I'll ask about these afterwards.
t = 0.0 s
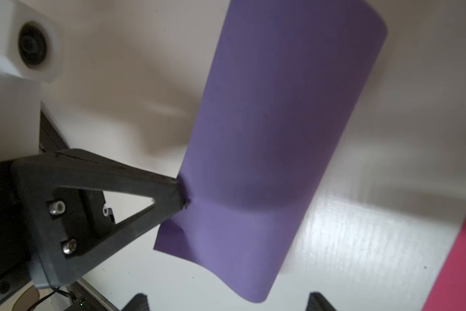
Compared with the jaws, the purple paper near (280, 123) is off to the right.
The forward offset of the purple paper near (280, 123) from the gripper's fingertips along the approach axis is 52 millimetres.
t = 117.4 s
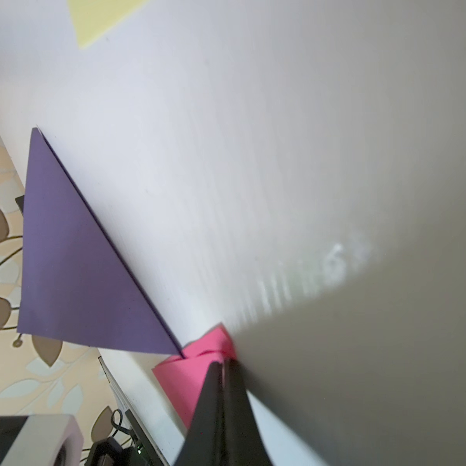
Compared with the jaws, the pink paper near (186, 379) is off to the left.
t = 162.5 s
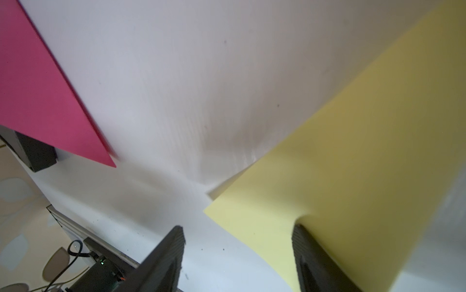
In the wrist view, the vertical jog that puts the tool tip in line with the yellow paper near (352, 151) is 56 millimetres up.
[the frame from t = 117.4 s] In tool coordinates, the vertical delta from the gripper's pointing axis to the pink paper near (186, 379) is 35 millimetres down.
